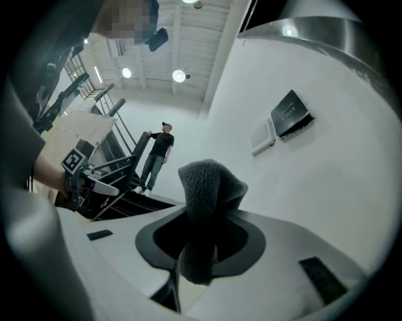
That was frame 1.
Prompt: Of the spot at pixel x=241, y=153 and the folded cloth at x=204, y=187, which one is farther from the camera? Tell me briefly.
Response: It's the spot at pixel x=241, y=153.

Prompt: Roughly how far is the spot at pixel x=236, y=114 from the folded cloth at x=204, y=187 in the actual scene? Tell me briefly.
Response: I get 46.3 centimetres.

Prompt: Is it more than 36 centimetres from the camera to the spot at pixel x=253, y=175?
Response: Nope

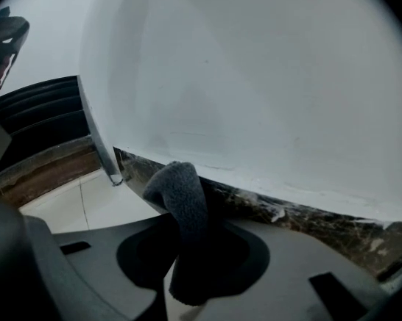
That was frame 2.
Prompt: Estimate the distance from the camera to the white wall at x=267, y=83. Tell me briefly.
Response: It's about 6.2 centimetres away.

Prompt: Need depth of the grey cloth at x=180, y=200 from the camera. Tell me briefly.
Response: 8.5 centimetres or so.

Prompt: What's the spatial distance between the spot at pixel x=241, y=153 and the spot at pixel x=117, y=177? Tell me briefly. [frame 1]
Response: The distance is about 196.7 centimetres.

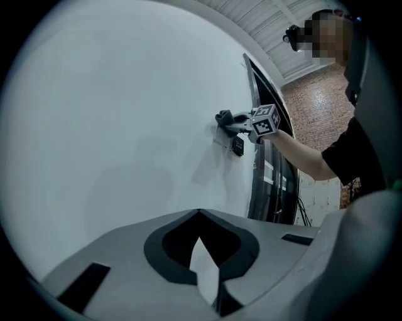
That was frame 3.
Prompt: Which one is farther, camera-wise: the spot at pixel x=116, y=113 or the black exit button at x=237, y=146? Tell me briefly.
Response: The black exit button at x=237, y=146 is farther.

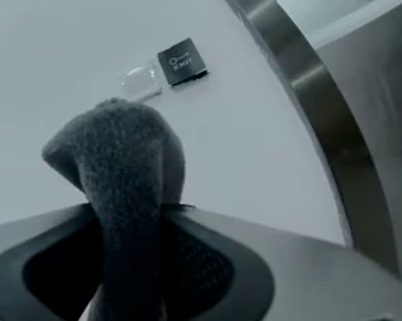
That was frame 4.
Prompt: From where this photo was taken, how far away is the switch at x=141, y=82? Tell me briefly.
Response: The switch at x=141, y=82 sits about 47.1 centimetres away.

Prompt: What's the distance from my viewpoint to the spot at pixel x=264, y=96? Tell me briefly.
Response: Its depth is about 43.3 centimetres.

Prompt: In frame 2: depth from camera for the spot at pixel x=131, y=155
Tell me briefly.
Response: Around 18.5 centimetres.

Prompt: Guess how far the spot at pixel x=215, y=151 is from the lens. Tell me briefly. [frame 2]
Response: 10.4 centimetres.

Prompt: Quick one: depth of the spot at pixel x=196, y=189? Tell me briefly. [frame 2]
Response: 9.1 centimetres, roughly.

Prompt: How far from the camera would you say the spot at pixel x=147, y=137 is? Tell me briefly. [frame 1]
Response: Somewhere near 183.8 centimetres.

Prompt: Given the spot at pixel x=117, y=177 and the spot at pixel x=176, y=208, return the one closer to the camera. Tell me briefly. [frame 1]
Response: That would be the spot at pixel x=176, y=208.

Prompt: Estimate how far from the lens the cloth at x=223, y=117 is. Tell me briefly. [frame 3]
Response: Approximately 32.9 centimetres.

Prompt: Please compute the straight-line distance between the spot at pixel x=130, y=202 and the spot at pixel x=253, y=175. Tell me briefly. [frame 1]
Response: I'd say 175.3 centimetres.

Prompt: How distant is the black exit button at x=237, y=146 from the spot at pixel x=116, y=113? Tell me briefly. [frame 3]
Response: Estimated: 46.5 centimetres.

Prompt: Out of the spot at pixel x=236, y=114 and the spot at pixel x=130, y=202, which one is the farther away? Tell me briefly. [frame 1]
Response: The spot at pixel x=130, y=202, it's more distant.

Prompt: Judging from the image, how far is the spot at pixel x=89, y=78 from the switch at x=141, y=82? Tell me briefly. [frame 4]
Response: Straight line: 16.9 centimetres.

